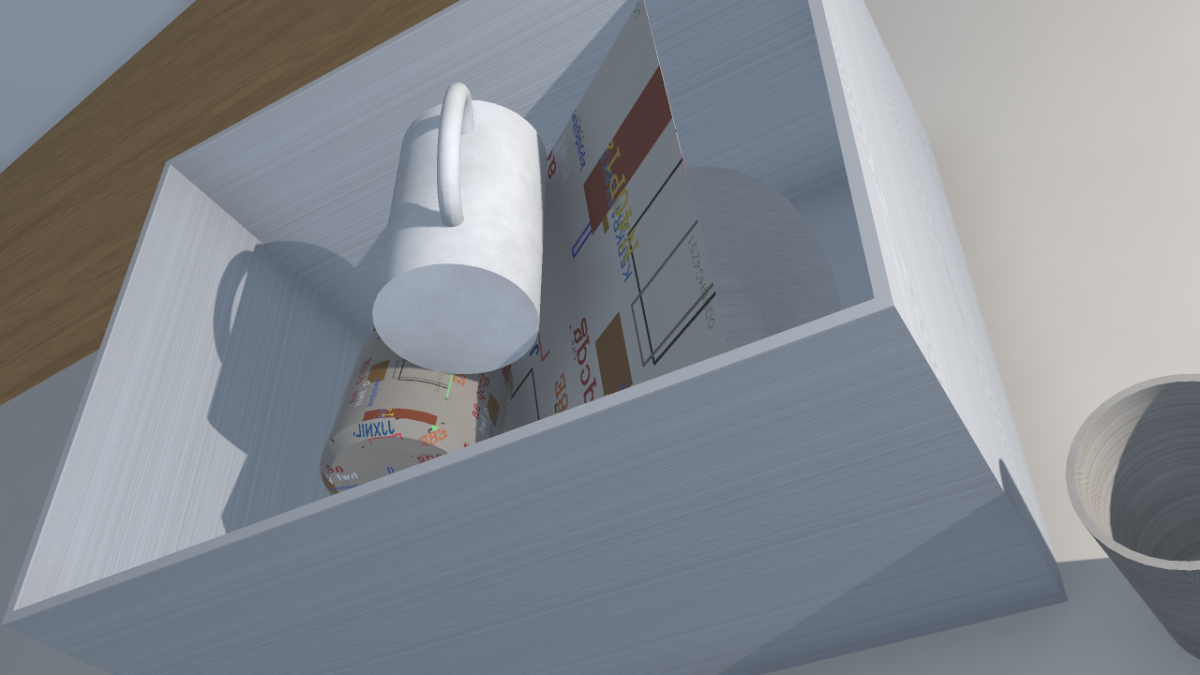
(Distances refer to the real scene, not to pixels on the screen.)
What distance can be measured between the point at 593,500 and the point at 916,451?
116 mm

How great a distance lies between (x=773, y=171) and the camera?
0.685 m

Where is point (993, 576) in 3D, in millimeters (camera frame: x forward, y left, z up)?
(464, -161, -97)

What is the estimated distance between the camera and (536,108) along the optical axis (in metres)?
0.647

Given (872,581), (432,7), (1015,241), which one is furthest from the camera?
(432,7)

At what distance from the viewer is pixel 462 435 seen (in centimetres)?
52.8

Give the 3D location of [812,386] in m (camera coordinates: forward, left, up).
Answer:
(0.365, -0.068, -0.016)

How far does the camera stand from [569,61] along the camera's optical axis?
62.3cm

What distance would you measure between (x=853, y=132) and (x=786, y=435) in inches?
4.16

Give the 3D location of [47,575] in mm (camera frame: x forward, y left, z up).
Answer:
(510, 249, -107)

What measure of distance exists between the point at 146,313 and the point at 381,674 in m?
0.240

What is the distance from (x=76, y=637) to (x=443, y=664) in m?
0.161

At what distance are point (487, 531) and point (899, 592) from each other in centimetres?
17.6

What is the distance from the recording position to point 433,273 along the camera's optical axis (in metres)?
0.496

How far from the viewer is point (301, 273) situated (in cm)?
75.0

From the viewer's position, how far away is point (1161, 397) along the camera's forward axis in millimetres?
396

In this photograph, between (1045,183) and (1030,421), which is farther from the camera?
(1045,183)

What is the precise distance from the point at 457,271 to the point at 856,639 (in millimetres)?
242

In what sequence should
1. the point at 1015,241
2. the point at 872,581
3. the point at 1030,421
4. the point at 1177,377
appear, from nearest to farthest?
the point at 1177,377 < the point at 872,581 < the point at 1030,421 < the point at 1015,241

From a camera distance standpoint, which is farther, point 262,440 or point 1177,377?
point 262,440

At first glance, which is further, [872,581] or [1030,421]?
[1030,421]

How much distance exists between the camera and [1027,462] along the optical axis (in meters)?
0.526

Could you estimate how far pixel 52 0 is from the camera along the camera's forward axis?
3.551 meters
